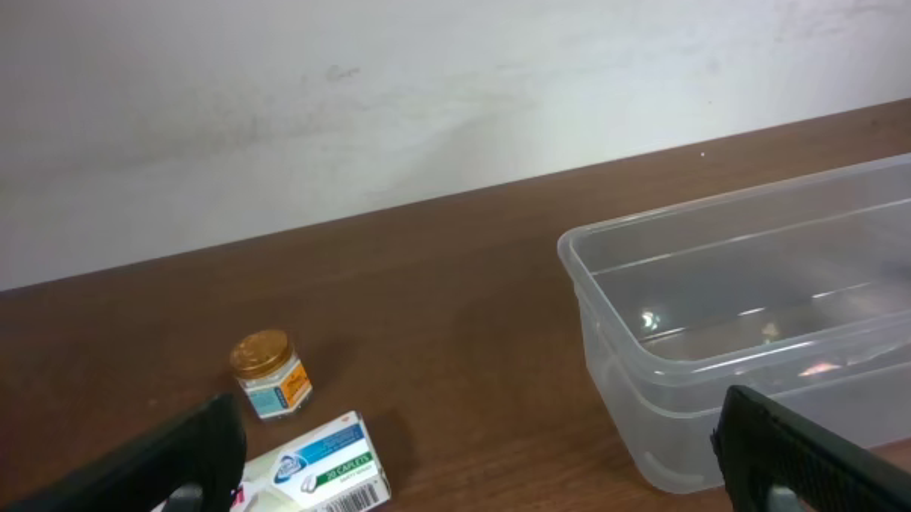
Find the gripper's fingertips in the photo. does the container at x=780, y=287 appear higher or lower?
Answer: higher
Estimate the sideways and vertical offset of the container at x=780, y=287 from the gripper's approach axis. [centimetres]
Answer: right: 21.0 and down: 11.0
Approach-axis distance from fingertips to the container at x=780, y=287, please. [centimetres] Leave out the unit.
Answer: 22.7
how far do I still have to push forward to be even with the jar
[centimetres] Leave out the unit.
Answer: 17.8
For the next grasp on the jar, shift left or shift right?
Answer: left
